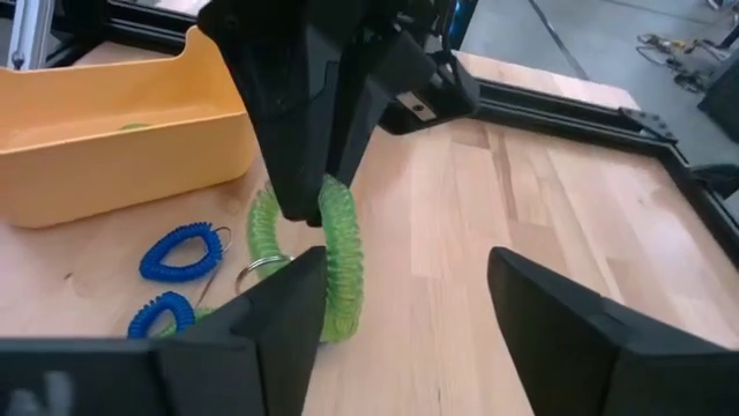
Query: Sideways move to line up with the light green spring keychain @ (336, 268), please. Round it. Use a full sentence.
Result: Measured sideways from the fingers, the position of the light green spring keychain @ (336, 268) is 2 centimeters to the left.
